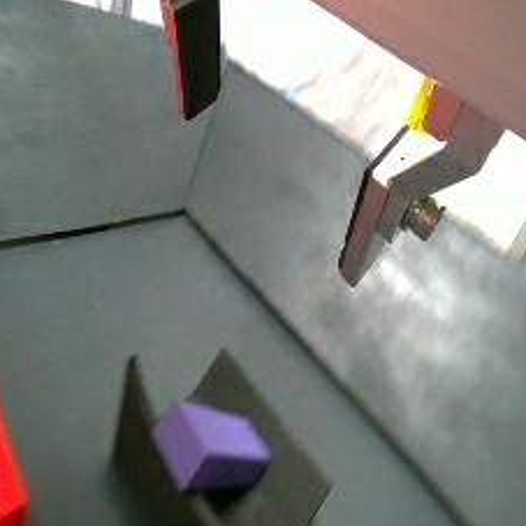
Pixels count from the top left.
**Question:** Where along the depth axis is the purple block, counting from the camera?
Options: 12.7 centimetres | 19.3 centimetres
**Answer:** 19.3 centimetres

